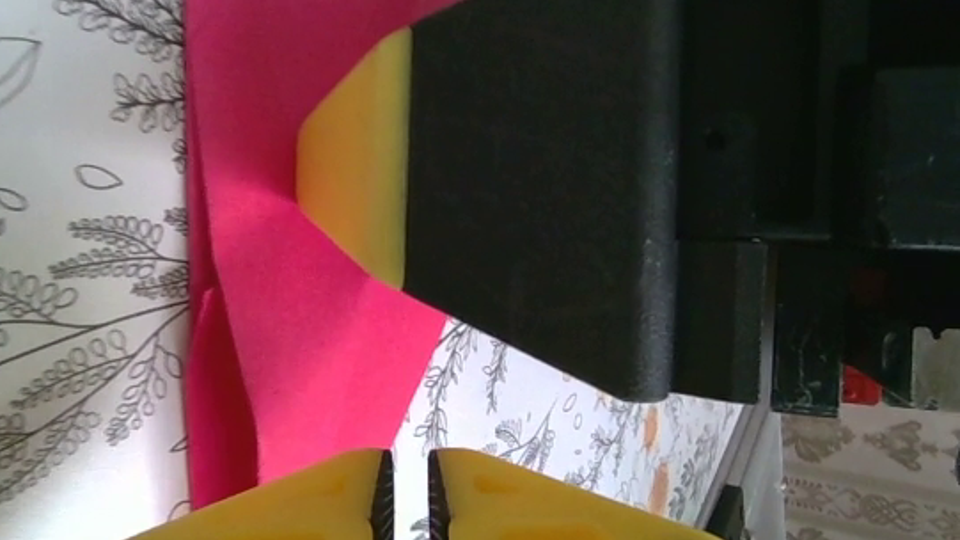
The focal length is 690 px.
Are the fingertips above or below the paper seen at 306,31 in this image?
Below.
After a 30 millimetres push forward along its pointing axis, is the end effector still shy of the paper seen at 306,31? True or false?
True.
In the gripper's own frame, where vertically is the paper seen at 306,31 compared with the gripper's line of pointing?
Up by 47 millimetres.
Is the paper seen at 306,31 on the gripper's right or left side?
Left.
